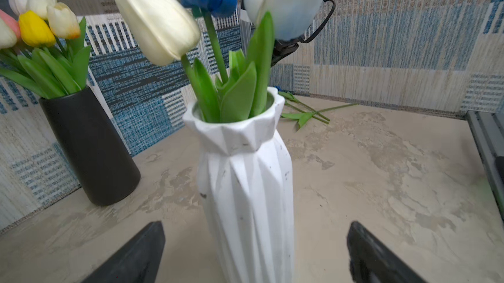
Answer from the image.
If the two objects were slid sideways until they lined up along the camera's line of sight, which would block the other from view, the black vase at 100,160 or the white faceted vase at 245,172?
the white faceted vase
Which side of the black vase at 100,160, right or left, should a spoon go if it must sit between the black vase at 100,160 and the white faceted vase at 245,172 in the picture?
right
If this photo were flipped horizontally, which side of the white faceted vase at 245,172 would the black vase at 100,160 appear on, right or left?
right
